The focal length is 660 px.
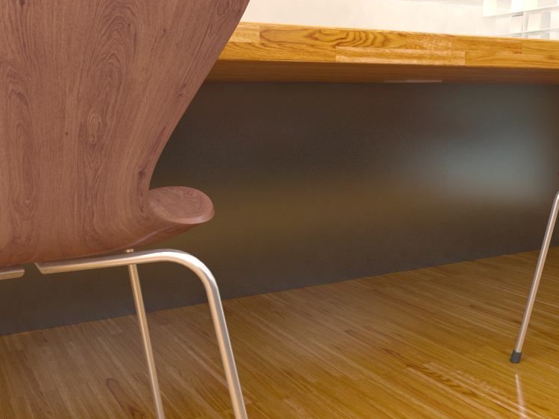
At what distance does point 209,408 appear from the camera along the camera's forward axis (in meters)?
1.10

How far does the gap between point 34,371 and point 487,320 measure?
0.99 metres

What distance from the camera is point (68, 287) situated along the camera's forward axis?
1.52m

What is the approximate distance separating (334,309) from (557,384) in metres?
0.58

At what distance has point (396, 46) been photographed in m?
0.98

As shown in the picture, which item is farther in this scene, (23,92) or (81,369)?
(81,369)

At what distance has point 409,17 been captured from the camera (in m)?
12.2

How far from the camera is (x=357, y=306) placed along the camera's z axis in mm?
1653

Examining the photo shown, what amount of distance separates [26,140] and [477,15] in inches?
537

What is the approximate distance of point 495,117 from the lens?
2.09m

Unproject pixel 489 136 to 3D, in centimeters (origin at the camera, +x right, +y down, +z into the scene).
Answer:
(66, -23, 208)

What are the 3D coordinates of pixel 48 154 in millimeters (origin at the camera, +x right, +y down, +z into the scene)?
(-187, -44, 535)

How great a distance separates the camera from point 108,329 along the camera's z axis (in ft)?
4.91

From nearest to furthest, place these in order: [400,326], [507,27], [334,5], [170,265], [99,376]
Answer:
1. [99,376]
2. [400,326]
3. [170,265]
4. [334,5]
5. [507,27]

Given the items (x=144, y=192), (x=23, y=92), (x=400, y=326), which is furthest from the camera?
(x=400, y=326)

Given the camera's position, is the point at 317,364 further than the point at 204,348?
No

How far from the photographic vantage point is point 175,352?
1.35 metres

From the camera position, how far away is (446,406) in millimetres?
1103

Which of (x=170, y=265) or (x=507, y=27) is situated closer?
(x=170, y=265)

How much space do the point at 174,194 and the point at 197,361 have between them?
61 cm

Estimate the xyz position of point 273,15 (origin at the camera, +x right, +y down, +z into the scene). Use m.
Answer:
(-0.09, -3.20, 10.88)

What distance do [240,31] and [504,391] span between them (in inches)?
30.3

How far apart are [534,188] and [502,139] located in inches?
9.1
